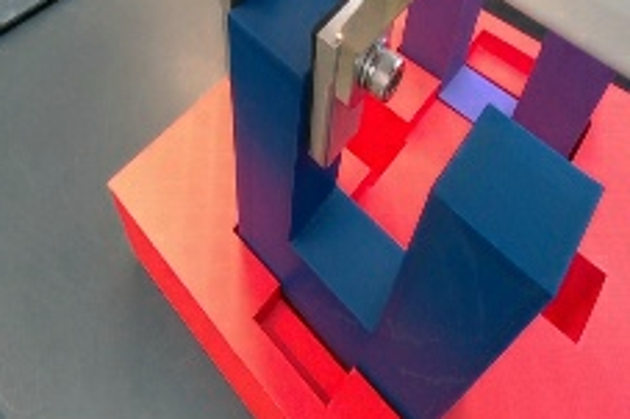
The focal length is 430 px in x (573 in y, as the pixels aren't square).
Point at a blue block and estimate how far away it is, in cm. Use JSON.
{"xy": [498, 234], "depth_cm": 10.3}
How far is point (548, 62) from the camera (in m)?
0.203
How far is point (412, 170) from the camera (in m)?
0.235
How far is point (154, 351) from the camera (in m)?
0.238
